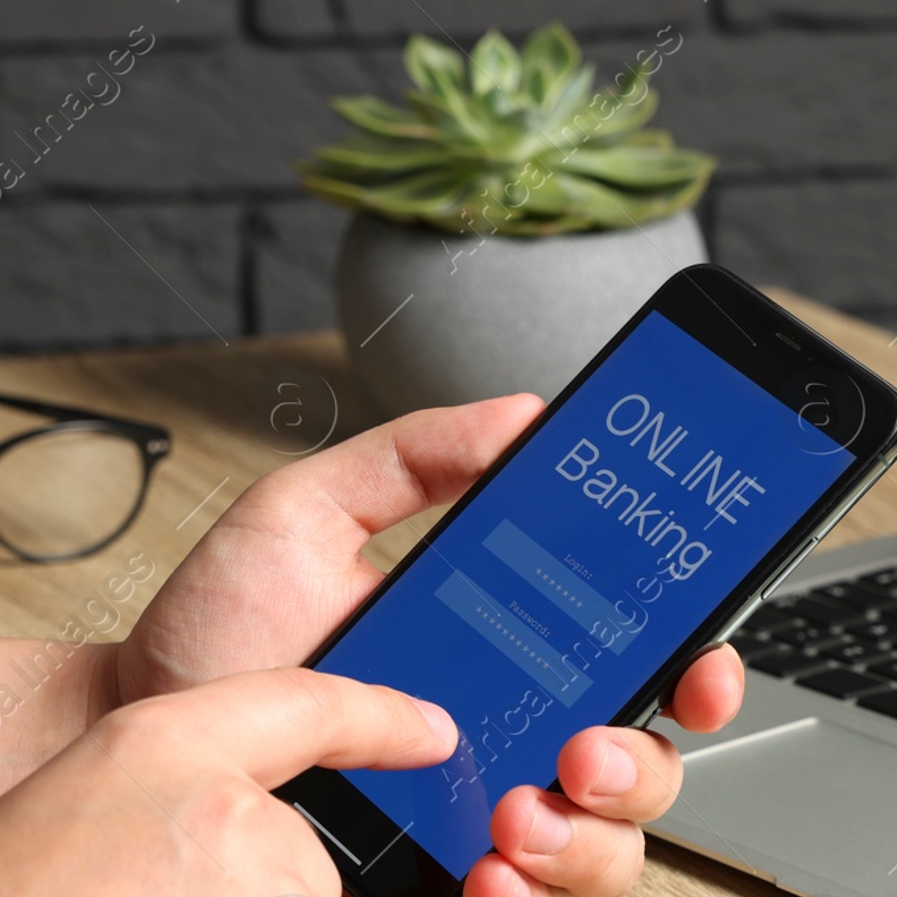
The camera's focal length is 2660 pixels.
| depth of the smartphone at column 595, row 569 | 0.550 meters. |
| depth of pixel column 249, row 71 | 1.090 meters. |
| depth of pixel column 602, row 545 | 0.551 meters. |
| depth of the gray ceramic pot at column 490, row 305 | 0.782 meters. |
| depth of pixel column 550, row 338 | 0.784 meters. |
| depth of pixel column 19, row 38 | 1.047 meters. |
